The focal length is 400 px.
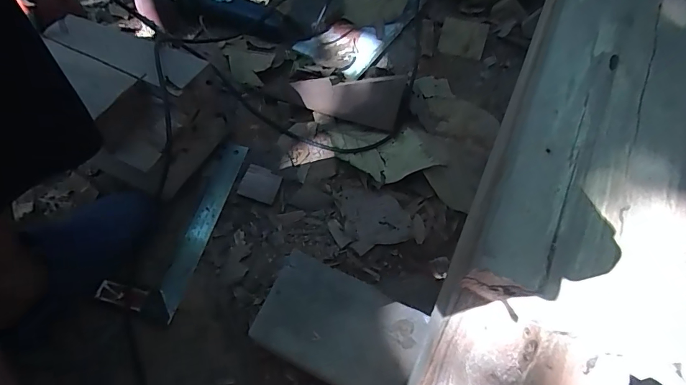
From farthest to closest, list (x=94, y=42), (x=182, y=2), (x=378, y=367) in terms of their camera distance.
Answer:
(x=182, y=2)
(x=94, y=42)
(x=378, y=367)

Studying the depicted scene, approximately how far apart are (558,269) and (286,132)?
0.489 m

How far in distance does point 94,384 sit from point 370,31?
0.735 m

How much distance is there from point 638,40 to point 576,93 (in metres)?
0.129

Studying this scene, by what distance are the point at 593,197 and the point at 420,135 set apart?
0.332 metres

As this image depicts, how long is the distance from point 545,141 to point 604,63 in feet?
0.479

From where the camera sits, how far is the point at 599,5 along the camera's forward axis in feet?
1.610

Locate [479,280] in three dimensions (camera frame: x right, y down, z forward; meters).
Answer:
(0.121, 0.078, 0.355)

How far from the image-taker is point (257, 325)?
0.418 metres

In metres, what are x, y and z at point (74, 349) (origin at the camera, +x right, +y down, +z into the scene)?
(-0.349, 0.204, 0.521)

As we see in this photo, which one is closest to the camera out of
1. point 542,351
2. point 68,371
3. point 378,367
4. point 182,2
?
point 542,351

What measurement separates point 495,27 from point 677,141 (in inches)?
21.60

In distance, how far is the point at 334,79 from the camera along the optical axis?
0.723 metres

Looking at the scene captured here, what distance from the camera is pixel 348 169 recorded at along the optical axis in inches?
25.99

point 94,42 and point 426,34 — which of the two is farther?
point 426,34

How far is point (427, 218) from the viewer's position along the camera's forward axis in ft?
2.052

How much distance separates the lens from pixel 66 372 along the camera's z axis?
0.508 metres

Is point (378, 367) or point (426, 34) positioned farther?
point (426, 34)

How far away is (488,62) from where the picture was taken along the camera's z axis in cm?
81.0

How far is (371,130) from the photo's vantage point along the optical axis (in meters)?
0.703

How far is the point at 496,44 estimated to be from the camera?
2.701ft

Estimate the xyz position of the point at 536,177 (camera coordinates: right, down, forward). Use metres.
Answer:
(0.178, -0.013, 0.369)

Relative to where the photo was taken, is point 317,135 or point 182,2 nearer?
point 317,135
